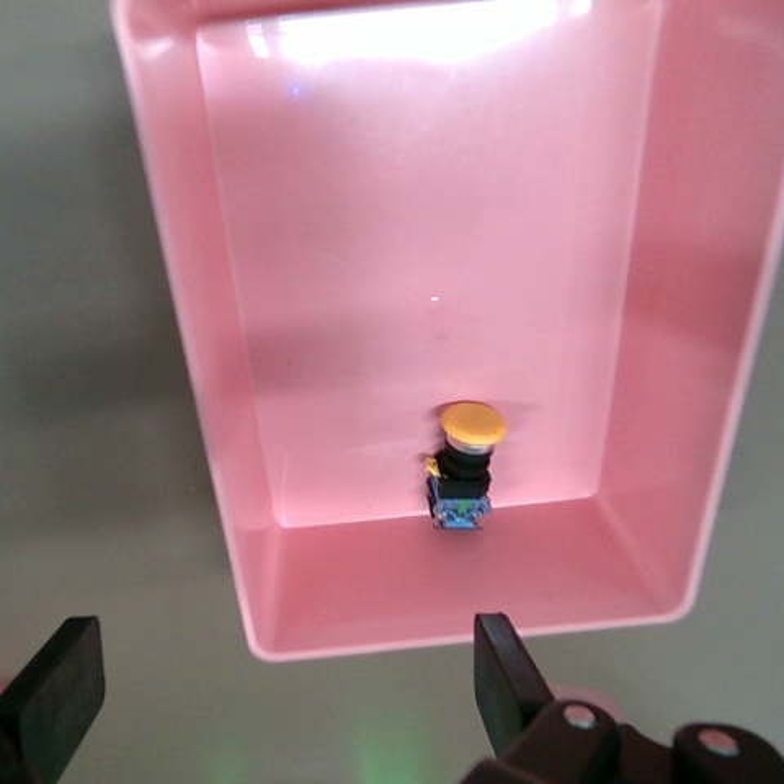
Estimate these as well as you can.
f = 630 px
(1) Compute the lateral displacement of the pink bin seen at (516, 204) from the center of the fingertips.
a. 11.2 centimetres right
b. 11.2 centimetres left
Solution: a
(2) How far is the pink bin in front of your fingers, counting only the gripper's forward direction?
a. 18.9 centimetres
b. 6.1 centimetres
c. 10.8 centimetres
Solution: a
(3) Would the jaws have to travel up or down in the wrist-cam image to be aimed directly at the pink bin?
a. up
b. down
Solution: a
